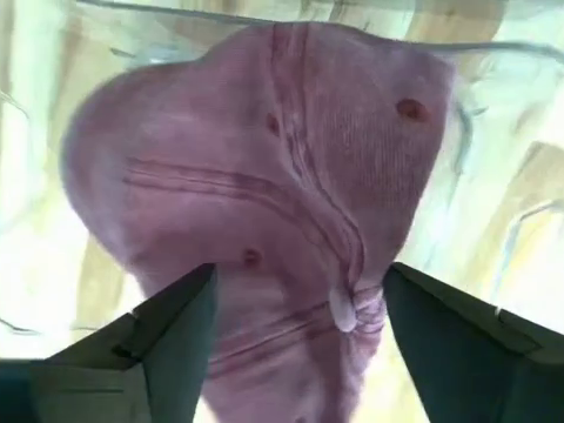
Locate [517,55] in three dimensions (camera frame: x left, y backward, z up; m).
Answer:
(-0.126, -0.206, 0.083)

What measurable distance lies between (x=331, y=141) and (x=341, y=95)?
0.046 feet

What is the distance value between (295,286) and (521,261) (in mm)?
176

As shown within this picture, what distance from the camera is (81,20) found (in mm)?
257

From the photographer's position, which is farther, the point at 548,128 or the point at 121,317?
the point at 548,128

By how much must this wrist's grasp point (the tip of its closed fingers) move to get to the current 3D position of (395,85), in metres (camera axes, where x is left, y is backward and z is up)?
(-0.026, -0.006, 0.057)

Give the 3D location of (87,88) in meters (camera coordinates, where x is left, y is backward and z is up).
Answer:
(0.140, -0.269, 0.088)

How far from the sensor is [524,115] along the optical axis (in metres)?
0.21

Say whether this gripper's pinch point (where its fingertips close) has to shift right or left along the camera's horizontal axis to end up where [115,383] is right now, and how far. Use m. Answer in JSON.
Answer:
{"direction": "left", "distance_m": 0.029}

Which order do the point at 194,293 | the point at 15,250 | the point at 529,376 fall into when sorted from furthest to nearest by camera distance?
the point at 15,250 → the point at 194,293 → the point at 529,376

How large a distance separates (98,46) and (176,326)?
0.26 meters

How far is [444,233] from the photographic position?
23.7cm

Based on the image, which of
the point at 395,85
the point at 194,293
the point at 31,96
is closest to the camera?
the point at 194,293

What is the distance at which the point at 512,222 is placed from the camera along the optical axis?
227mm

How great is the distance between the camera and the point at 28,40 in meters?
0.27

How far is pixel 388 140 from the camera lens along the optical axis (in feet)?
0.38

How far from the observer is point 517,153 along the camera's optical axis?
0.22 meters

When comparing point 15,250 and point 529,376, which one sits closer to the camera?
point 529,376

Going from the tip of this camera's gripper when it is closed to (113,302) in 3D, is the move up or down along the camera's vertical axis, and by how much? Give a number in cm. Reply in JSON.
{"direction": "down", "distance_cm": 5.8}

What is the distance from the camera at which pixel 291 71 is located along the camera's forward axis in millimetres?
118

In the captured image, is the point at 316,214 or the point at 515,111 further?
the point at 515,111

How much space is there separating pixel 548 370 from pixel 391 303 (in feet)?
0.16

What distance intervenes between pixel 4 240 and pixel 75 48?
181 mm

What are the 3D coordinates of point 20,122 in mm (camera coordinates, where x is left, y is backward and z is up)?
(205, -290, 69)

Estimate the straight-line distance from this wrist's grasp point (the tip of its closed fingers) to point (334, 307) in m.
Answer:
0.02

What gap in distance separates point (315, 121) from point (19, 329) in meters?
0.37

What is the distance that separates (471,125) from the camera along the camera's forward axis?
0.718ft
